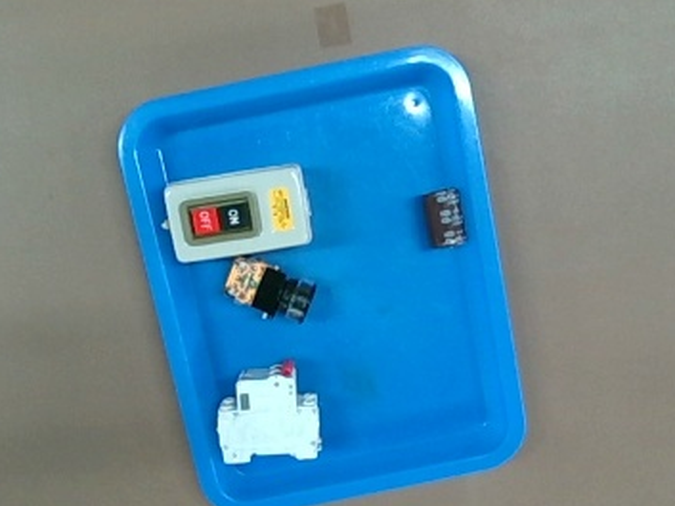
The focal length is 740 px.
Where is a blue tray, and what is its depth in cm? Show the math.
Location: (404, 356)
Opposite edges: (284, 73), (371, 492)
Apparent size = √((371 - 284)² + (492 - 73)²) = 428 px
Real size ≈ 33.3 cm
Distance from the camera = focal length · real size / apparent size = 740 · 33.3 / 428 = 57.6 cm
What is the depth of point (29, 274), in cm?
58.3
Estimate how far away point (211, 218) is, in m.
0.528
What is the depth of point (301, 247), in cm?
58.5
